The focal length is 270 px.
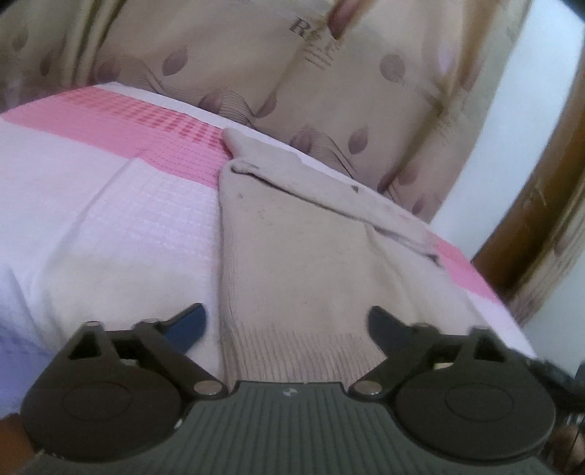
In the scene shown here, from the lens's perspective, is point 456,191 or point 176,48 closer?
point 176,48

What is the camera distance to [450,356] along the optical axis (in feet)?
0.248

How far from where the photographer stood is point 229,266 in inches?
7.39

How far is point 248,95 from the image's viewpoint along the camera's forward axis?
56.8 cm

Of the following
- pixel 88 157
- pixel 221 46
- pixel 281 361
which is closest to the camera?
pixel 281 361

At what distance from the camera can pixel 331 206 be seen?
388 millimetres

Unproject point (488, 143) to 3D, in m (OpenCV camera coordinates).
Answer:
(0.684, -0.338, 0.691)

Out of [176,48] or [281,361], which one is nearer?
[281,361]

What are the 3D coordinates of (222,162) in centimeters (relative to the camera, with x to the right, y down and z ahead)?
(-9.5, -11.0, 35.5)

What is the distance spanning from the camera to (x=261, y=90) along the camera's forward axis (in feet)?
1.851

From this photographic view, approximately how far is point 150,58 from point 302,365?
68.0 centimetres

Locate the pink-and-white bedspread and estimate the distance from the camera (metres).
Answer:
(121, 219), 0.166 metres

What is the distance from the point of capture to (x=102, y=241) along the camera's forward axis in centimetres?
14.0

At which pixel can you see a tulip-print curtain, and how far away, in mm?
(256, 66), 527 mm

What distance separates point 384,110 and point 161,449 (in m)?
0.758

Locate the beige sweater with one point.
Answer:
(304, 263)

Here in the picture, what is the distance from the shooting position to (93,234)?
5.48 inches

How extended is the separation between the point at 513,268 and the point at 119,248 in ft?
5.055

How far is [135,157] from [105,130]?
0.081 metres

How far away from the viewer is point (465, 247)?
941 millimetres
